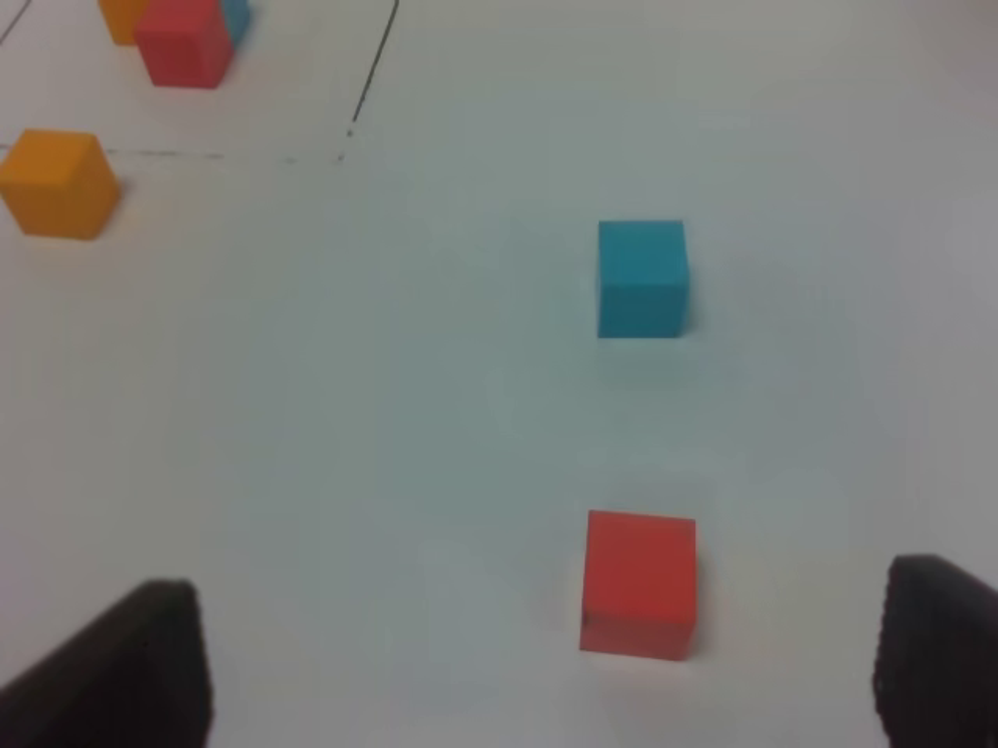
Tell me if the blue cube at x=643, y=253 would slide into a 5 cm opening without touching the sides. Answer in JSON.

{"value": true}

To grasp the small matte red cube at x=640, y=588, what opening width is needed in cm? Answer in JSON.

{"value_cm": 3.8}

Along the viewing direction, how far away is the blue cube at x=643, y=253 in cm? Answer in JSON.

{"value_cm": 43.4}

